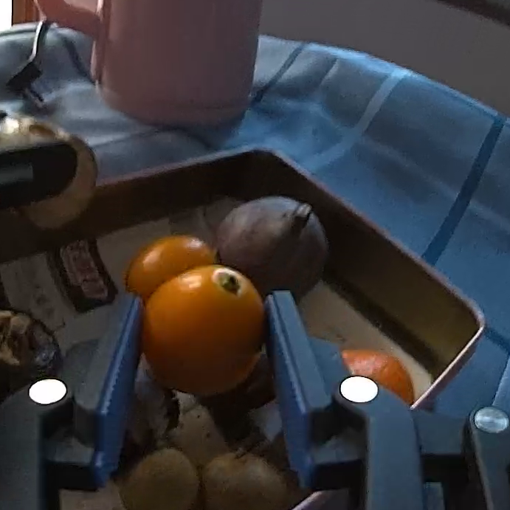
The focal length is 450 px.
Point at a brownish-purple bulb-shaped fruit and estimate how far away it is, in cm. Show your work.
Position in the image: (272, 246)
Endpoints: (233, 209), (321, 277)
Size in pixels = √((321 - 233)² + (277 - 209)²) = 111 px
Actual size ≈ 4.8 cm
Distance from the camera = focal length · actual size / size in pixels = 450 · 4.8 / 111 = 19.5 cm
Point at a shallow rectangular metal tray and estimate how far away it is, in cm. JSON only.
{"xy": [390, 257], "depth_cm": 18.6}
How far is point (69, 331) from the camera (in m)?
0.174
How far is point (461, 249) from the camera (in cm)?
26.2
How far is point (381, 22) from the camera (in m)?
1.199
